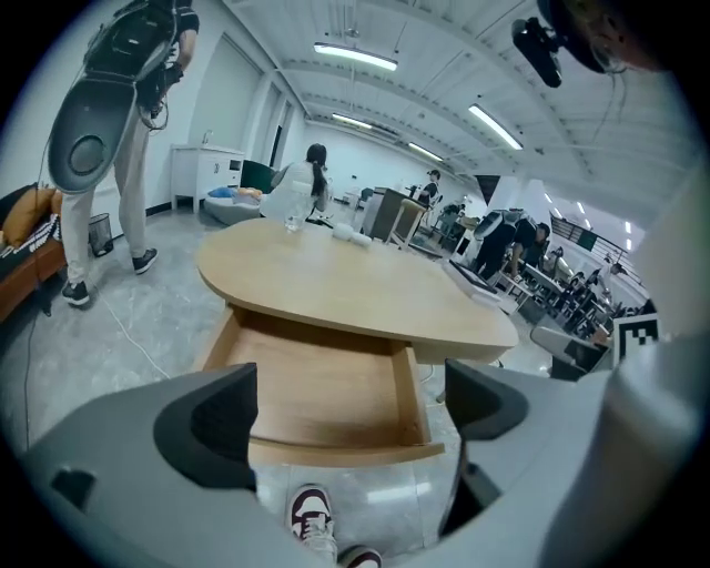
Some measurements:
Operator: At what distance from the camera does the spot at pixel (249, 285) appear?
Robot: 24.3cm
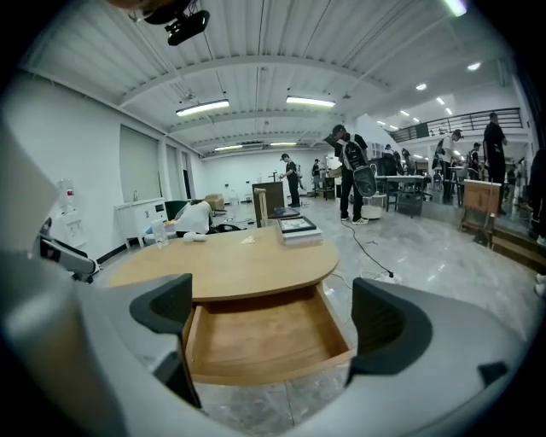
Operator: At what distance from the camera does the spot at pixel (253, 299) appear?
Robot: 37.1cm
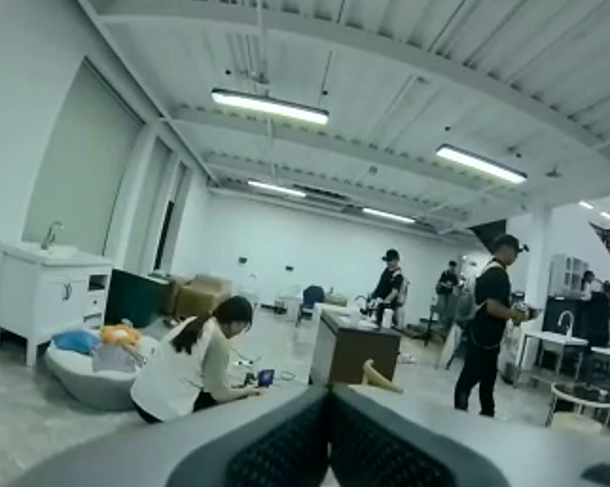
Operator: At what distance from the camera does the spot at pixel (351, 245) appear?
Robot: 526.5cm
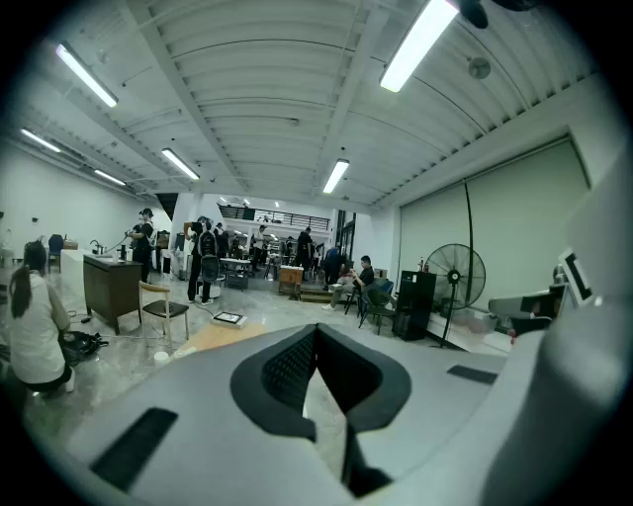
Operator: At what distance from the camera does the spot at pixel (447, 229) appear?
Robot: 210.7cm
